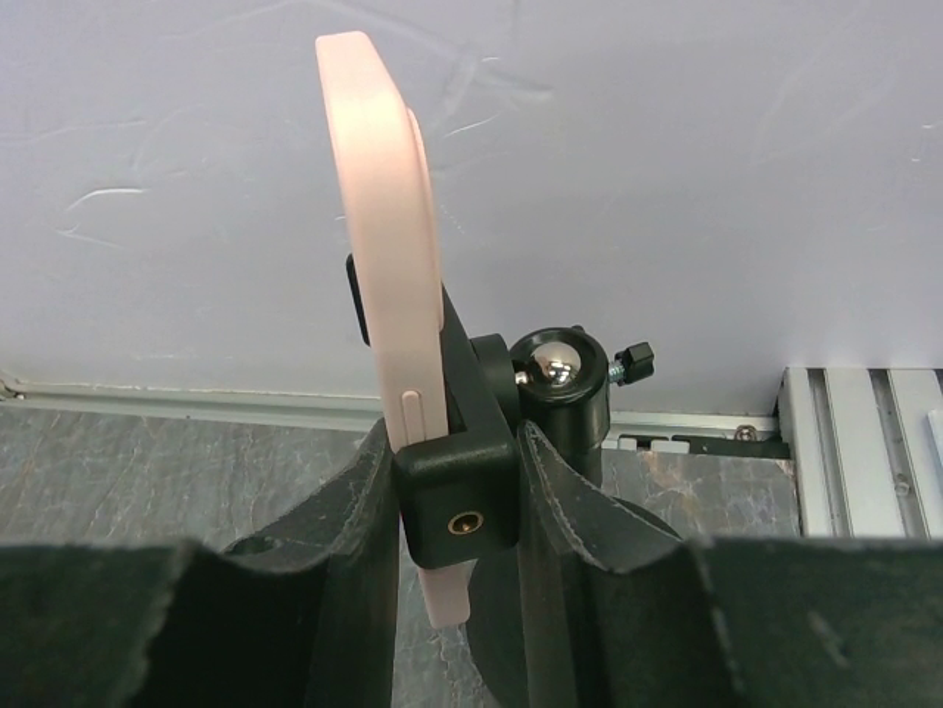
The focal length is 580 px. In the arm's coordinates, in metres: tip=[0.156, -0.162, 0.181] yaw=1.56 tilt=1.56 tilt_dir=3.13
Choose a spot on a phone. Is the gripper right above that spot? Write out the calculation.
Phone: pixel (386, 220)
Spot straight below the gripper: (461, 435)
Error right in the image ≈ 0.010 m (as if seen from straight overhead; perspective puts the point's pixel left of the landing spot)
Error up in the image ≈ -0.006 m (as if seen from straight overhead; perspective puts the point's pixel above the landing spot)
Image right, in the arm's axes = (cos(yaw), sin(yaw)) = (cos(1.56), sin(1.56)) = (0.011, 1.000)
Image up, in the arm's axes = (-sin(yaw), cos(yaw)) = (-1.000, 0.011)
Move = error right * image right + error up * image up = 0.010 * (0.011, 1.000) + (-0.006) * (-1.000, 0.011) = (0.006, 0.010) m
Goal = tip + move = (0.156, -0.162) + (0.006, 0.010) = (0.162, -0.152) m
Distance to move = sqrt(0.006^2 + 0.010^2) = 0.012 m
Lined up (within 0.02 m)? 0.012 < 0.02, so yes
